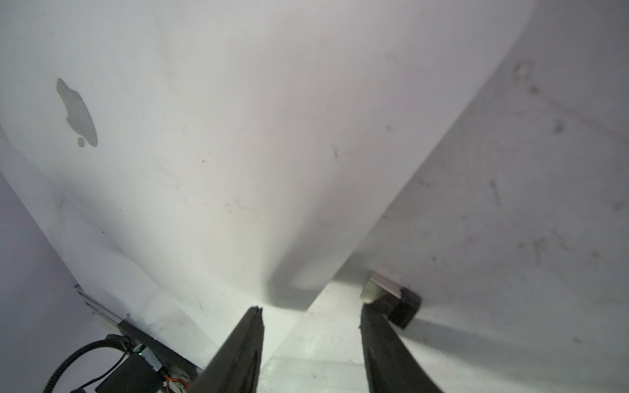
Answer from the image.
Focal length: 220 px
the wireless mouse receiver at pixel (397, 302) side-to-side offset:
right by 3.3 centimeters
